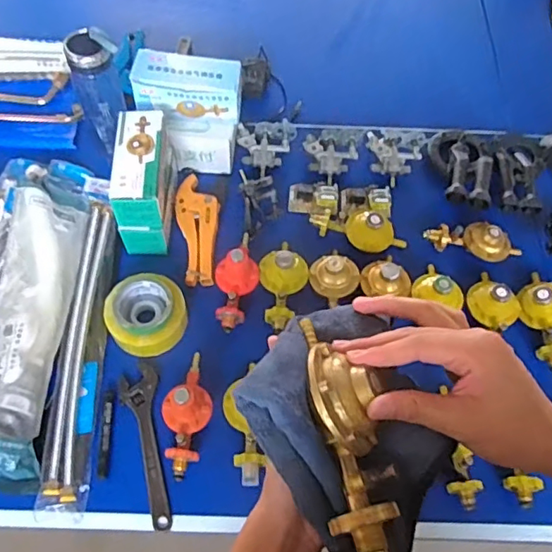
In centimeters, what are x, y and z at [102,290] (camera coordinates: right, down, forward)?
(-29.6, 2.6, 93.0)

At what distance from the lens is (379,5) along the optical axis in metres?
1.364

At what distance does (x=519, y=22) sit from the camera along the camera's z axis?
135.4cm

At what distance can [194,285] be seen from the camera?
944 millimetres

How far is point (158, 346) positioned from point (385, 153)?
563mm

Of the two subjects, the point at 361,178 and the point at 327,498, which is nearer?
the point at 327,498

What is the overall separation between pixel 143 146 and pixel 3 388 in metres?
0.428

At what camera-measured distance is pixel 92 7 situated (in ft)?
4.430

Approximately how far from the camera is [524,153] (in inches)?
43.44

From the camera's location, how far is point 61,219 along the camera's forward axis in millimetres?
957

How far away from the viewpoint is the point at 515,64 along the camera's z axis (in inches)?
51.55

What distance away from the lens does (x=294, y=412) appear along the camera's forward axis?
0.372m

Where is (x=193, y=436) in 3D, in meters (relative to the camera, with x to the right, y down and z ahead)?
(-0.123, 0.238, 0.805)

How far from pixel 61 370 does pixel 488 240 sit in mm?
752

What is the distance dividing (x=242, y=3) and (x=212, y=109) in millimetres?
436

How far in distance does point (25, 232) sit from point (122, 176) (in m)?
0.199

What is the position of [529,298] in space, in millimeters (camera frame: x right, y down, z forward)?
(421, 38, 924)

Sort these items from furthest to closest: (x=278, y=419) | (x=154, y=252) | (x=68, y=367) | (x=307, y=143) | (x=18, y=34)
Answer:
(x=18, y=34) → (x=307, y=143) → (x=154, y=252) → (x=68, y=367) → (x=278, y=419)

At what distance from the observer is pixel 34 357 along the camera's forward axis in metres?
0.820

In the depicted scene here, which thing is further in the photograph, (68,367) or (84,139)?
(84,139)

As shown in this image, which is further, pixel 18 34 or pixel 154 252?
pixel 18 34

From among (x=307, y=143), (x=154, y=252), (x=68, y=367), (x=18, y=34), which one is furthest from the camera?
(x=18, y=34)

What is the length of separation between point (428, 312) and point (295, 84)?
91.4 cm
